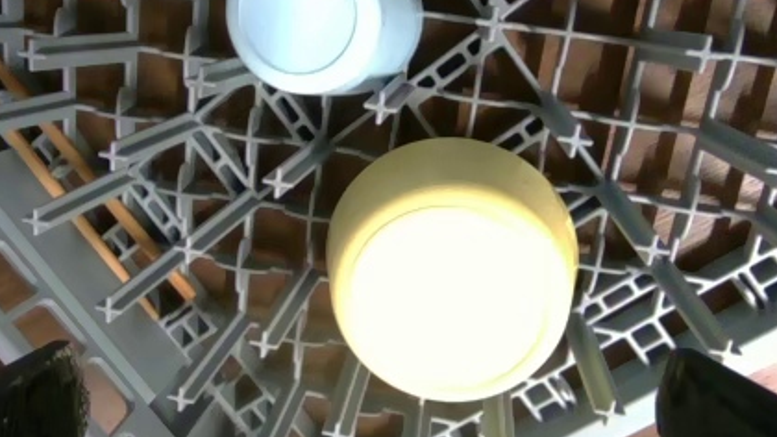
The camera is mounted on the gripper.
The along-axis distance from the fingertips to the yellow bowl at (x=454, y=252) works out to 0.130 meters.
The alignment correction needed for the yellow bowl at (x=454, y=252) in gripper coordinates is 0.033 meters right and 0.064 meters down.
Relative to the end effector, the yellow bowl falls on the right.
